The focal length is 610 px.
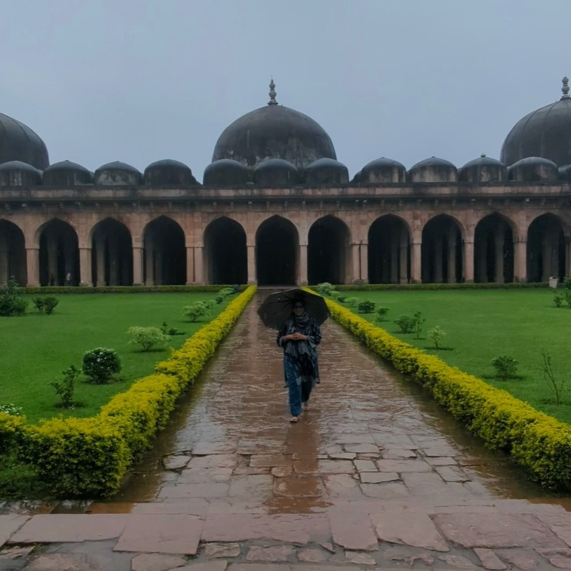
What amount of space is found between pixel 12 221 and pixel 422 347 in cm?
2347

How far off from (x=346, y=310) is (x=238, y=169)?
16.8m

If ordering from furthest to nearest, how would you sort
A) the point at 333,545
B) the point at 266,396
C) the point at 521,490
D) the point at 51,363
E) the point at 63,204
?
the point at 63,204 > the point at 51,363 > the point at 266,396 > the point at 521,490 > the point at 333,545

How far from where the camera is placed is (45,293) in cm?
2511

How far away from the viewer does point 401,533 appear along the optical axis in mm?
3189

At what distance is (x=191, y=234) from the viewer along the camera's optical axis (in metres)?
27.9

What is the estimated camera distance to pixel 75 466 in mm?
3878

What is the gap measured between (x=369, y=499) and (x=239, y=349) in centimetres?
644

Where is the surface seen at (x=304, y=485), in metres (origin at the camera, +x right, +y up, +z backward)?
(0.13, -1.32, -4.04)

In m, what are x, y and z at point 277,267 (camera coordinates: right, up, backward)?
(-0.45, 1.06, -36.13)

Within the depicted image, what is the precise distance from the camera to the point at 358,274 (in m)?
28.6

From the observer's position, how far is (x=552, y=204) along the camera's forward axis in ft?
92.0

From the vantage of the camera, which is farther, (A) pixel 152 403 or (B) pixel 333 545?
(A) pixel 152 403

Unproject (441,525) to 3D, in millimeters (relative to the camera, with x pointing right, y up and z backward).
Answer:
(838, -1291, -3297)

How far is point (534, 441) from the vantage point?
4.18 m

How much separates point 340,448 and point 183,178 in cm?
2611

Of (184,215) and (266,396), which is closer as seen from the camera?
(266,396)

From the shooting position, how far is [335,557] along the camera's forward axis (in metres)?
2.94

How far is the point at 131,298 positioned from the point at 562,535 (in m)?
20.4

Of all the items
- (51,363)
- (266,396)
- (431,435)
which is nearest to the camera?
(431,435)

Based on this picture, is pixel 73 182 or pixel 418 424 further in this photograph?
pixel 73 182

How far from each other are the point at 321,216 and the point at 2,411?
23943mm

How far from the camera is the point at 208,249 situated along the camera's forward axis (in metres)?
29.6
